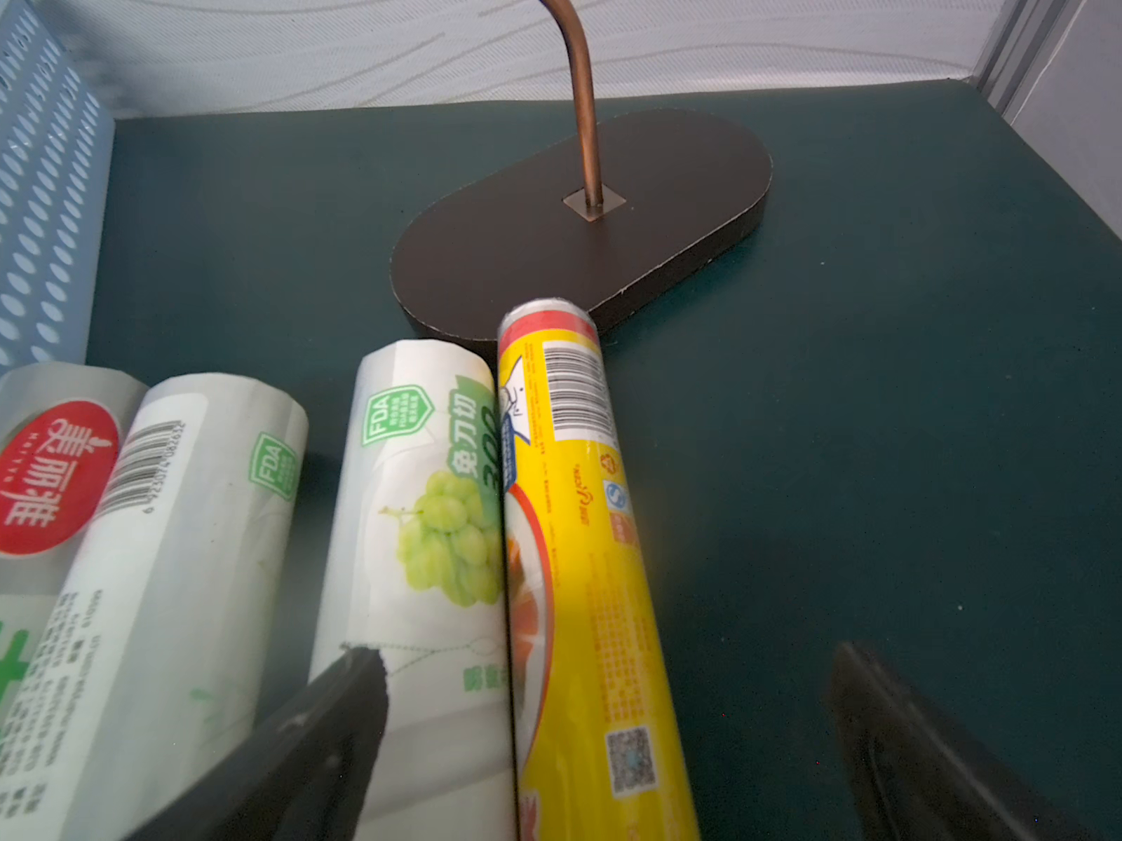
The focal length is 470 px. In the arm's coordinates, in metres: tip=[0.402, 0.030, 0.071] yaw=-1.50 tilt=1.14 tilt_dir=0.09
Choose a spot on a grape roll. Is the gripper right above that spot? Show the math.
Grape roll: pixel (430, 525)
Going straight down, the gripper lands at: (620, 709)
Gap right in the picture ≈ -0.053 m
Gap up in the picture ≈ 0.041 m
Picture right, in the arm's axes = (cos(yaw), sin(yaw)) = (cos(-1.50), sin(-1.50)) = (0.071, -0.997)
Picture up, in the arm's axes = (-sin(yaw), cos(yaw)) = (0.997, 0.071)
Move = gap right × picture right + gap up × picture up = -0.053 × (0.071, -0.997) + 0.041 × (0.997, 0.071) = (0.037, 0.056) m
New position = tip + move = (0.402, 0.030) + (0.037, 0.056) = (0.439, 0.086) m
Distance to move = √(0.037² + 0.056²) = 0.067 m
Lined up (within 0.02 m)? 0.067 ≥ 0.02, so no
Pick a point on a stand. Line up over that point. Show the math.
Stand: pixel (531, 239)
Going straight down, the gripper lands at: (620, 709)
Gap right in the picture ≈ -0.043 m
Gap up in the picture ≈ 0.205 m
Picture right, in the arm's axes = (cos(yaw), sin(yaw)) = (cos(-1.50), sin(-1.50)) = (0.071, -0.997)
Picture up, in the arm's axes = (-sin(yaw), cos(yaw)) = (0.997, 0.071)
Move = gap right × picture right + gap up × picture up = -0.043 × (0.071, -0.997) + 0.205 × (0.997, 0.071) = (0.201, 0.057) m
New position = tip + move = (0.402, 0.030) + (0.201, 0.057) = (0.603, 0.087) m
Distance to move = √(0.201² + 0.057²) = 0.209 m
Lined up to begin with (within 0.02 m)? 0.209 ≥ 0.02, so no
